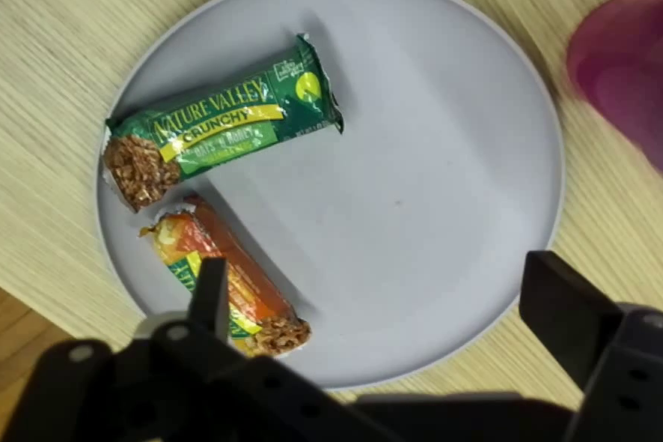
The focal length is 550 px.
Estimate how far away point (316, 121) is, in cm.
27.8
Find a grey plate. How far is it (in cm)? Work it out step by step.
Location: (389, 217)
Endpoints: (242, 242), (512, 42)
Apparent size = √((512 − 242)² + (242 − 42)²) = 336 px
Actual size ≈ 18.2 cm
Depth = focal length × actual size / apparent size = 550 × 18.2 / 336 = 29.8 cm
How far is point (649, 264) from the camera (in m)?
0.340
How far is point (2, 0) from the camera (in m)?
0.279
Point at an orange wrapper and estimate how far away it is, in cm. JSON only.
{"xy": [193, 236], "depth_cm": 30.1}
